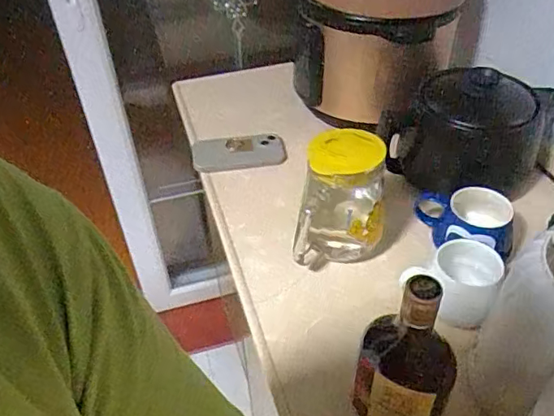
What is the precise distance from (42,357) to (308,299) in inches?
20.52

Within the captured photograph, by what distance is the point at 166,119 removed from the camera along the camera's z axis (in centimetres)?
151.8

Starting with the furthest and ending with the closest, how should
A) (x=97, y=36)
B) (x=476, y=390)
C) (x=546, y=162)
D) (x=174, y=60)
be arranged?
(x=174, y=60)
(x=97, y=36)
(x=546, y=162)
(x=476, y=390)

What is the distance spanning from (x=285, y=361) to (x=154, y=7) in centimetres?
106.3

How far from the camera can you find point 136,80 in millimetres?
1531

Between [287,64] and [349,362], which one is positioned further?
[287,64]

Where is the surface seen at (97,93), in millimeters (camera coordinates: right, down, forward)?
(-365, -232, 1059)

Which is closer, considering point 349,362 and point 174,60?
point 349,362

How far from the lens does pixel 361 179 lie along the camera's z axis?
600mm

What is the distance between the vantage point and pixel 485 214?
71.3 centimetres

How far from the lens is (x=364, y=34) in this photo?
2.610 feet

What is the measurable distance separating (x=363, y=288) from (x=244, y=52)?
2.248ft

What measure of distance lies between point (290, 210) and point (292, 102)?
11.19 inches

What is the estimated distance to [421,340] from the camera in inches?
17.87

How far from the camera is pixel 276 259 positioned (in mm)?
726

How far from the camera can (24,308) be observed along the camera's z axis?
175 millimetres

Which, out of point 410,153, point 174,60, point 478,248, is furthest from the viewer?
point 174,60

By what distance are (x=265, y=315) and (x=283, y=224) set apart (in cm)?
16.9

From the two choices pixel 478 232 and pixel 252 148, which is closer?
pixel 478 232

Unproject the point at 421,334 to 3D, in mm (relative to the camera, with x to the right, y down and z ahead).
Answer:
(125, 109, 451)

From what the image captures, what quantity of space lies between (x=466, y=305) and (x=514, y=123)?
320 mm

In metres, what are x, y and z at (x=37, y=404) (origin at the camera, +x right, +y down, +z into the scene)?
(-0.079, 0.065, 0.172)

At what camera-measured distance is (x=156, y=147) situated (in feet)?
5.183
